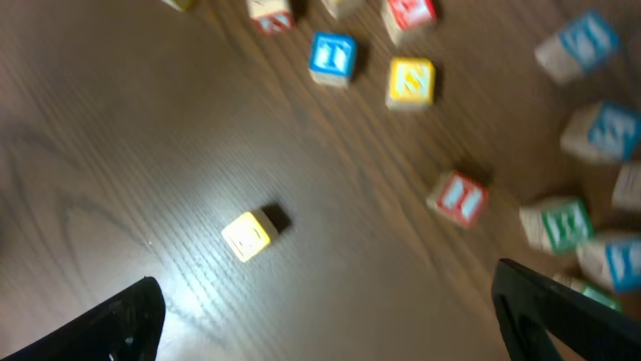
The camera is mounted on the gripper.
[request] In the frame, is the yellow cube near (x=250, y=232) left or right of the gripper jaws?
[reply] Left.
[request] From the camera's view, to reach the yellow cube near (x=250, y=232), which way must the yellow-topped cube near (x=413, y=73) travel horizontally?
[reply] Left.
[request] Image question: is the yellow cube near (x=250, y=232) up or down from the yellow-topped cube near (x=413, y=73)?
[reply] Down.
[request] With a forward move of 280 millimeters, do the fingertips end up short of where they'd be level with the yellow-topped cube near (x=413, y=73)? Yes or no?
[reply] No.
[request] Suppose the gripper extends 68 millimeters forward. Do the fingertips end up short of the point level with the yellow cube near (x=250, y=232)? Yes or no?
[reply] Yes.
